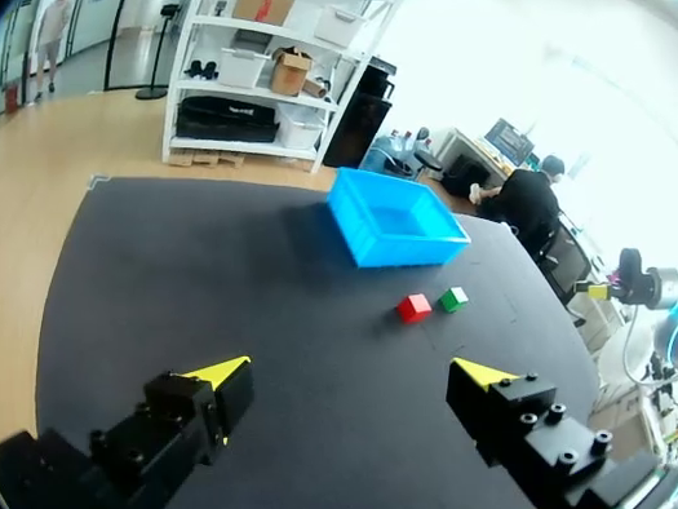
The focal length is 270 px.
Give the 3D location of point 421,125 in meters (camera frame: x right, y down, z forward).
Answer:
(0.800, -1.273, 2.380)

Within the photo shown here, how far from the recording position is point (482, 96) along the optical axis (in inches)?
90.39

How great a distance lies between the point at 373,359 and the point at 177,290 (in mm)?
242

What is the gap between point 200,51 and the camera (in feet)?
3.939

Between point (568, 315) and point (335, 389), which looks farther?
point (568, 315)

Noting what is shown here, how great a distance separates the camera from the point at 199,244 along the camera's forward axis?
0.318 meters

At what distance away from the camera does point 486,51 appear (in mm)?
1886

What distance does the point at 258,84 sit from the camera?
1.395 metres

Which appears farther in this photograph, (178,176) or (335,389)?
(178,176)

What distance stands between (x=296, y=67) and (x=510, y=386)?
1.683 m

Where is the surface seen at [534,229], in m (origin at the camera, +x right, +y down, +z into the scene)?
(1.384, -0.192, 1.572)

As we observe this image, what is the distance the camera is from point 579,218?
2081mm

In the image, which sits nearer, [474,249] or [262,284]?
[262,284]

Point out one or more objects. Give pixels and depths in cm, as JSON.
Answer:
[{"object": "red cube", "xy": [413, 308], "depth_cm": 35.2}]

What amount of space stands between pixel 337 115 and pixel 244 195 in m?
1.535

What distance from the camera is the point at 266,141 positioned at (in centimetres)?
172.4

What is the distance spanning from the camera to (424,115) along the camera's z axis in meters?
2.310

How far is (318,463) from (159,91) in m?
3.136
